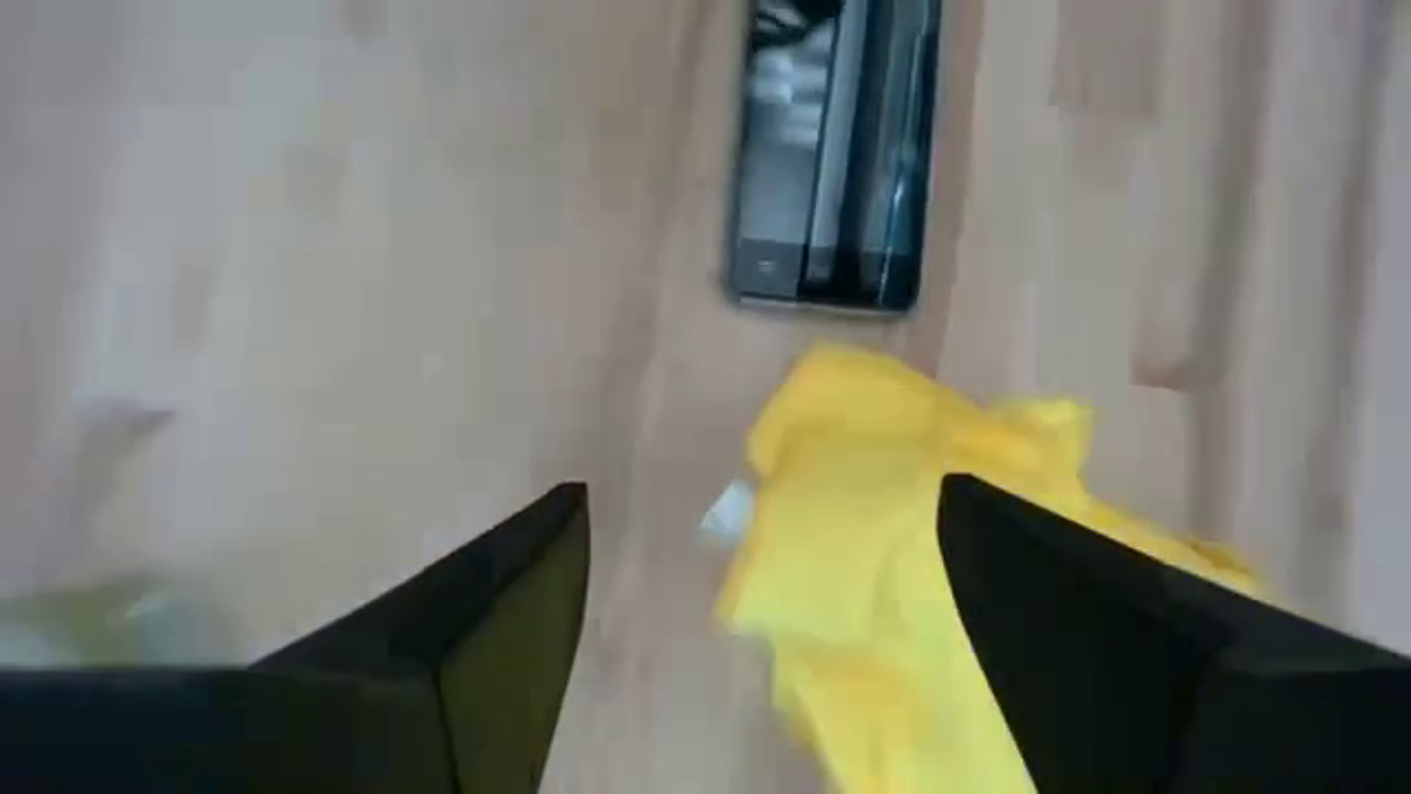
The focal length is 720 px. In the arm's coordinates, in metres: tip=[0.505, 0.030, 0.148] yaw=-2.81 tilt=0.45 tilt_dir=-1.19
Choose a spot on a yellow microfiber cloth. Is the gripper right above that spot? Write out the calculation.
Yellow microfiber cloth: pixel (845, 550)
Going straight down, the gripper lands at: (742, 487)
Gap right in the image ≈ 0.030 m
Gap up in the image ≈ -0.018 m
Image right, in the arm's axes = (cos(yaw), sin(yaw)) = (cos(-2.81), sin(-2.81)) = (-0.946, -0.326)
Image up, in the arm's axes = (-sin(yaw), cos(yaw)) = (0.326, -0.946)
Move = gap right × image right + gap up × image up = 0.030 × (-0.946, -0.326) + (-0.018) × (0.326, -0.946) = (-0.034, 0.007) m
Target = tip + move = (0.505, 0.030) + (-0.034, 0.007) = (0.471, 0.037) m
Distance to move = √((-0.034)² + 0.007²) = 0.035 m
Lined up (within 0.02 m)? 0.035 ≥ 0.02, so no
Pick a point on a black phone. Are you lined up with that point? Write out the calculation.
Black phone: pixel (841, 54)
Going straight down, the gripper lands at: (742, 487)
Gap right in the image ≈ 0.037 m
Gap up in the image ≈ 0.163 m
Image right, in the arm's axes = (cos(yaw), sin(yaw)) = (cos(-2.81), sin(-2.81)) = (-0.946, -0.326)
Image up, in the arm's axes = (-sin(yaw), cos(yaw)) = (0.326, -0.946)
Move = gap right × image right + gap up × image up = 0.037 × (-0.946, -0.326) + 0.163 × (0.326, -0.946) = (0.018, -0.166) m
Target = tip + move = (0.505, 0.030) + (0.018, -0.166) = (0.523, -0.136) m
Distance to move = √(0.018² + (-0.166)²) = 0.167 m
Lined up (within 0.02 m)? 0.167 ≥ 0.02, so no
